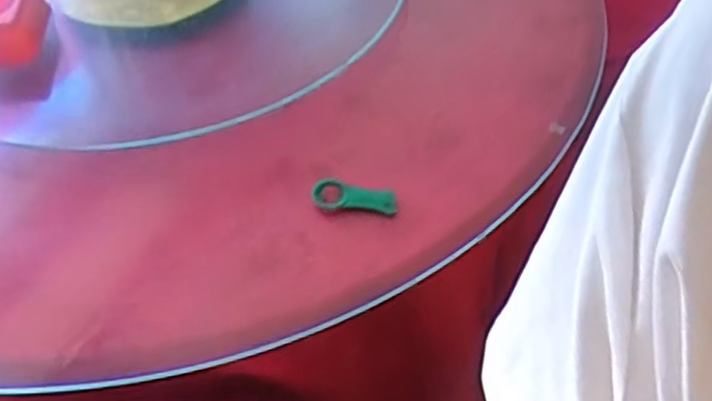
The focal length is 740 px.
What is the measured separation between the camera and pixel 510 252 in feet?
3.228

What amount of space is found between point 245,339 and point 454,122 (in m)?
0.477

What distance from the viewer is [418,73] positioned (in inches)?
46.01

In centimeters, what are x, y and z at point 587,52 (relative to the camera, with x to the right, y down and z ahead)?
(39.4, -25.2, 125.8)

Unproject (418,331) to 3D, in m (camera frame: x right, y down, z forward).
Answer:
(0.079, 0.165, 0.935)

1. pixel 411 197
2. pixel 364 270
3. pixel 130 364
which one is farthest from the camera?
pixel 411 197

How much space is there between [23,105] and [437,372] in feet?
2.474

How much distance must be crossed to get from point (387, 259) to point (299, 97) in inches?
11.62

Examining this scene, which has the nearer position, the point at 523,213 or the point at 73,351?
the point at 73,351

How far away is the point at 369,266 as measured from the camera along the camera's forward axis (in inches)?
35.10

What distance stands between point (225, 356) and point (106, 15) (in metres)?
0.606

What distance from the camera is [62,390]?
2.598ft

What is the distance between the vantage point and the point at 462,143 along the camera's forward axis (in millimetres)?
1077

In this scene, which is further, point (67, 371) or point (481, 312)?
point (481, 312)

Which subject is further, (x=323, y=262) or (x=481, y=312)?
(x=481, y=312)

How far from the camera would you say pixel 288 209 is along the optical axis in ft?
3.181

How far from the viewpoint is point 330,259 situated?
899mm

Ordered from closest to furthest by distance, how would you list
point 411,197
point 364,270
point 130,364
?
point 130,364, point 364,270, point 411,197

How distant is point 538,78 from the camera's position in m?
1.216

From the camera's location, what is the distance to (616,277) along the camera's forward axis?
10.12 inches

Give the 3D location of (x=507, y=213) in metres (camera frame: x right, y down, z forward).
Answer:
(0.193, 0.017, 0.939)

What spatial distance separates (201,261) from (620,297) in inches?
28.77

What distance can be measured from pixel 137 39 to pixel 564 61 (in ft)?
2.354
